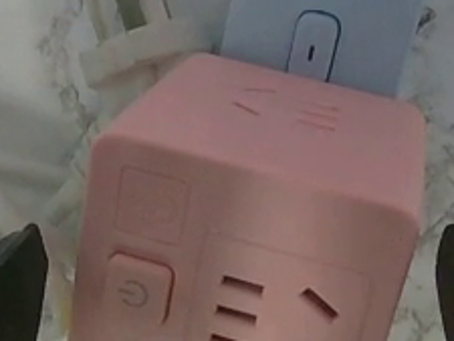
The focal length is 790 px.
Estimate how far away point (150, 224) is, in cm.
14.2
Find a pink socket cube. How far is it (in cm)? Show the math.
Location: (255, 194)
Opposite edges: (84, 207), (399, 297)
Span in pixels = sqrt((399 - 84)^2 + (297 - 207)^2) = 328 px
Actual span ≈ 5.8 cm
Depth = focal length * actual span / span in pixels = 790 * 5.8 / 328 = 14.0 cm
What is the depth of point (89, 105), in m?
0.234
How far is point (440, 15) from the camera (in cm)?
20.4
